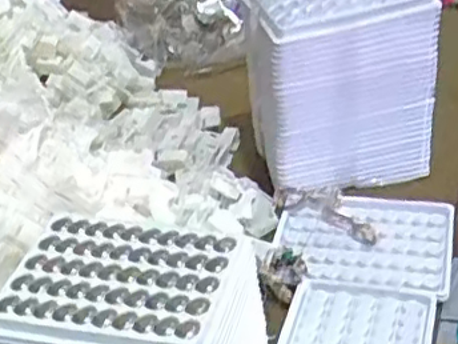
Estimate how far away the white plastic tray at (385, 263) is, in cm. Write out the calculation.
Edge pixels: (273, 241), (452, 254)
True span ~ 13.5 cm
Apparent span = sqrt((452 - 273)**2 + (254 - 241)**2) = 179 px
Focal length ~ 760 px
Distance from the camera = focal length * true span / apparent span = 760 * 13.5 / 179 = 57.3 cm
